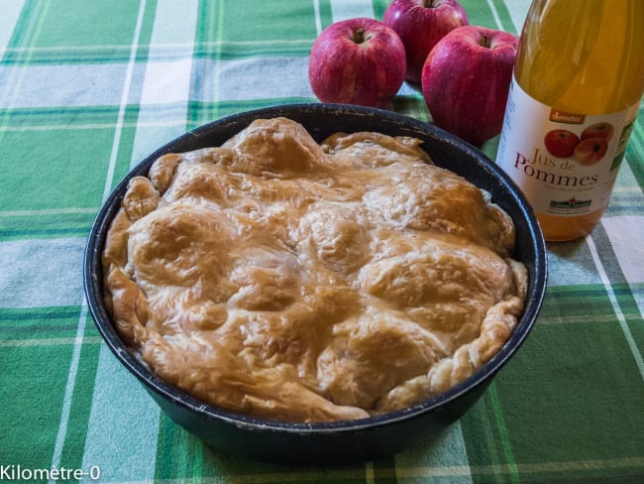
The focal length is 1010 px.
> What is the true length of the apple pie at pixel (310, 273), not its size in pixels? No need to be exact.
10 in.
> How wide should I open the fingers to get around the black round baking pan at pixel (329, 432)? No need to be exact.
9 in.
> Can you tell me whether the black round baking pan at pixel (329, 432) or the apple juice label at pixel (562, 154) is closer to the camera?
The black round baking pan.
> Of the red apple at pixel (470, 81) and the apple pie at pixel (310, 273), which has the smaller depth?
The apple pie.
> How wide does the apple juice label at pixel (562, 154) measure? No need to be exact.
3 in.
> Quick check: width of the red apple at pixel (470, 81)? No need to be exact.
3 in.
